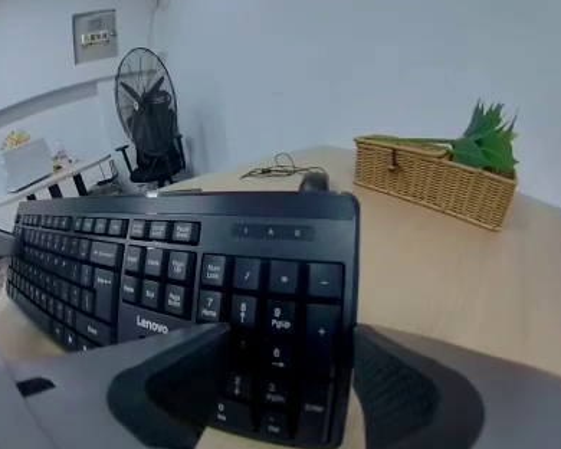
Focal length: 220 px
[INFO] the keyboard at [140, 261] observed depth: 4 inches.
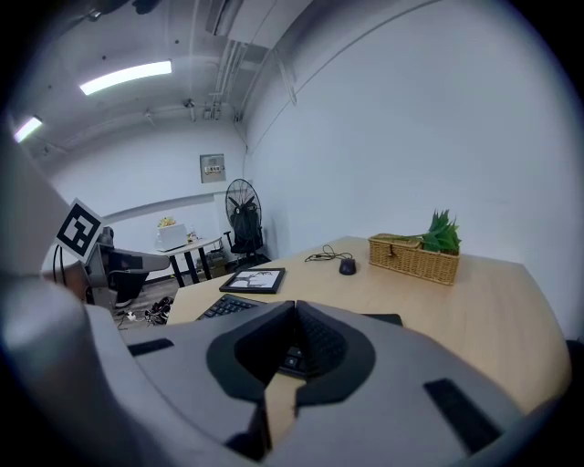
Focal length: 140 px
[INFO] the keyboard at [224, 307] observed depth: 12 inches.
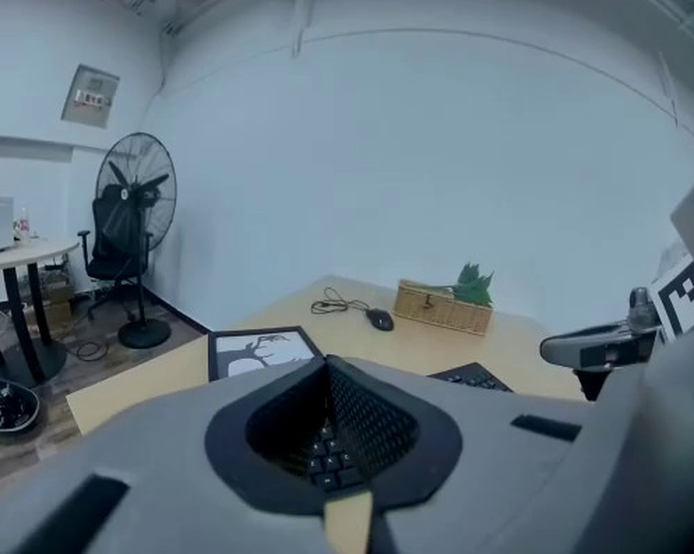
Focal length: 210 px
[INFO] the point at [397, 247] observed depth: 37 inches.
